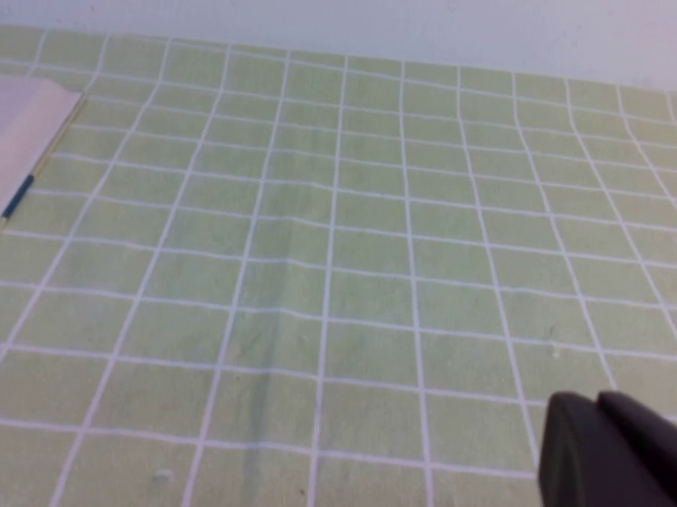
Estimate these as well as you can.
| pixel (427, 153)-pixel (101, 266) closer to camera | pixel (101, 266) |
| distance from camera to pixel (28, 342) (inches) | 11.7 |
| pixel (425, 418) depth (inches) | 11.4 |
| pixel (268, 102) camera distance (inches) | 19.5 |
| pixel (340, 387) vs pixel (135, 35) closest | pixel (340, 387) |
